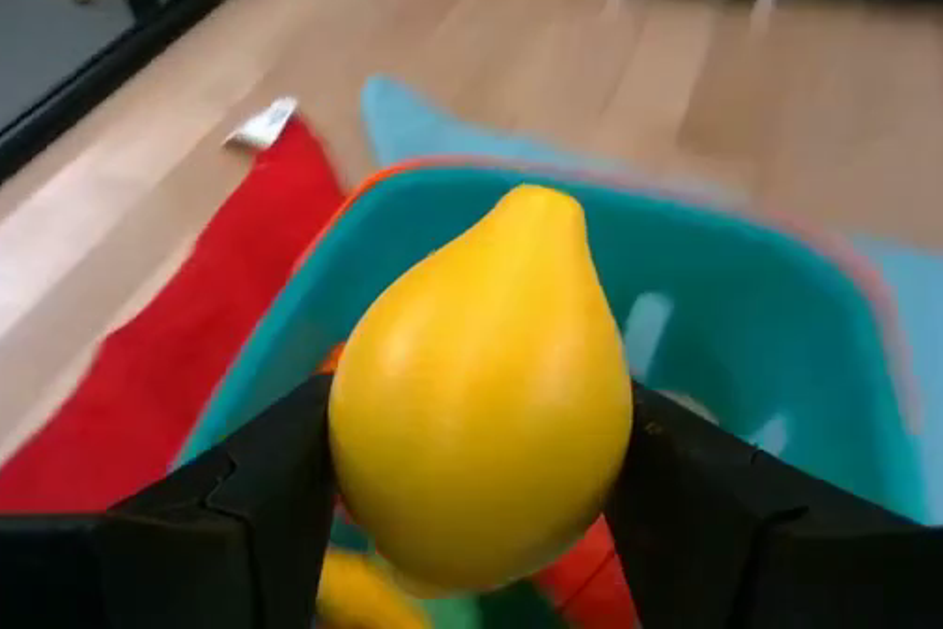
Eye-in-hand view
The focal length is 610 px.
The yellow lemon is approximately 1.6 in in width.
